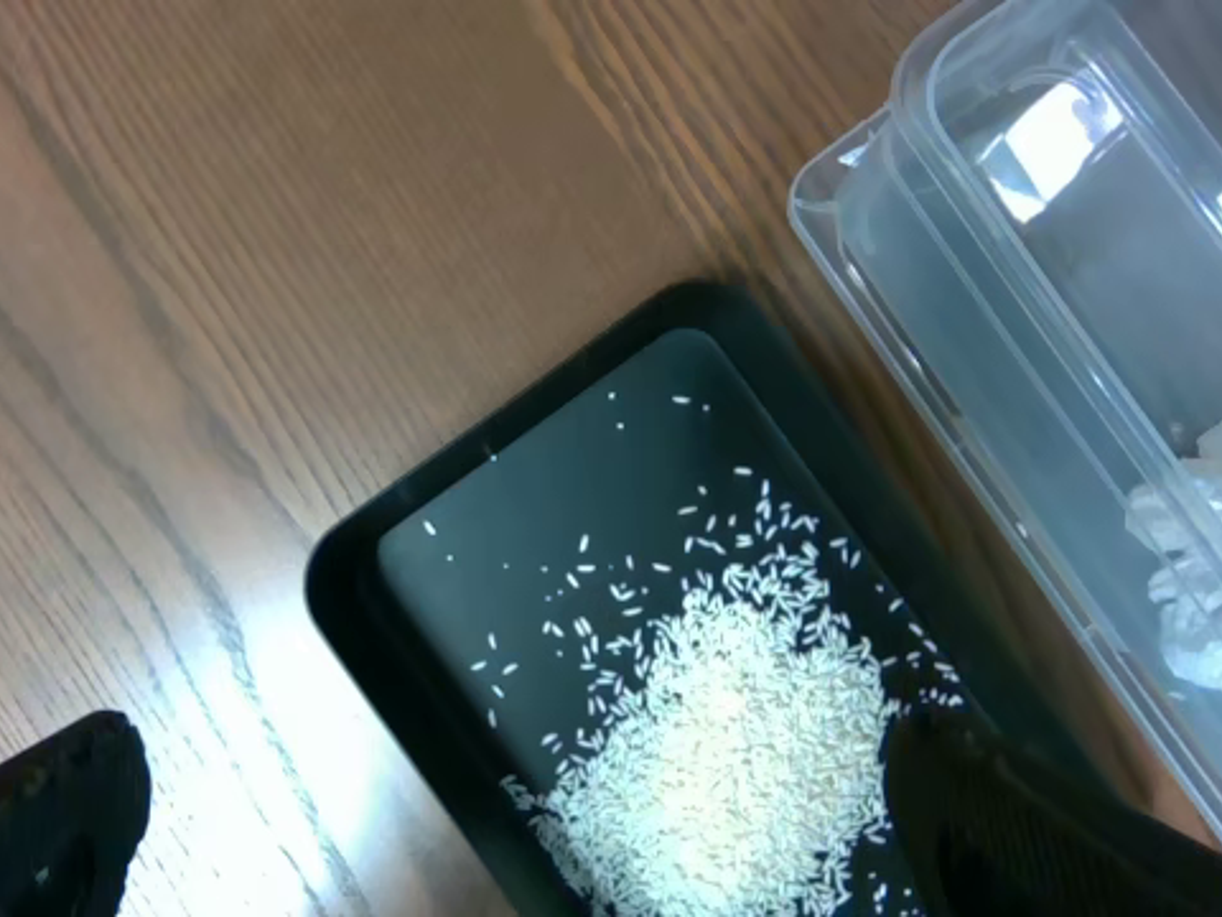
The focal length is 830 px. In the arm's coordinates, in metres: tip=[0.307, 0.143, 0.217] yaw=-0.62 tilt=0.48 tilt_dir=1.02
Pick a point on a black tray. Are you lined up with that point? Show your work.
Black tray: at (584, 462)
Spot straight below the gripper: (524, 562)
Error right in the image ~ 0.023 m
Error up in the image ~ 0.038 m
Image right, in the arm's axes = (cos(yaw), sin(yaw)) = (cos(-0.62), sin(-0.62)) = (0.814, -0.581)
Image up, in the arm's axes = (-sin(yaw), cos(yaw)) = (0.581, 0.814)
Move = error right * image right + error up * image up = 0.023 * (0.814, -0.581) + 0.038 * (0.581, 0.814) = (0.041, 0.018) m
Target = tip + move = (0.307, 0.143) + (0.041, 0.018) = (0.348, 0.161) m
Length of the move = sqrt(0.041**2 + 0.018**2) = 0.045 m
Lined up (within 0.02 m)? 0.045 >= 0.02, so no
